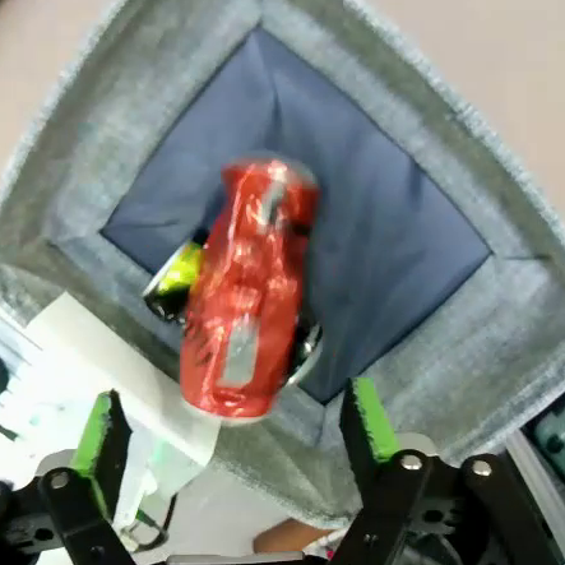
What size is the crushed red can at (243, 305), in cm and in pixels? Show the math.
Actual size ≈ 12.4 cm
Endpoints: (221, 417), (273, 159)
Apparent size = √((273 − 221)² + (417 − 159)²) = 263 px
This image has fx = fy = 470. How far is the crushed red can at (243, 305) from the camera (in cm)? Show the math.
Distance from the camera = focal length × actual size ÷ apparent size = 470 × 12.4 ÷ 263 = 22.2 cm
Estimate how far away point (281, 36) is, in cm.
22.6
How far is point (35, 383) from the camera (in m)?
0.52
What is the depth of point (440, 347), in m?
0.28
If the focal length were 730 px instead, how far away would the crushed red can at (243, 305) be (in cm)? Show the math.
Distance from the camera = focal length × actual size ÷ apparent size = 730 × 12.4 ÷ 263 = 34.4 cm
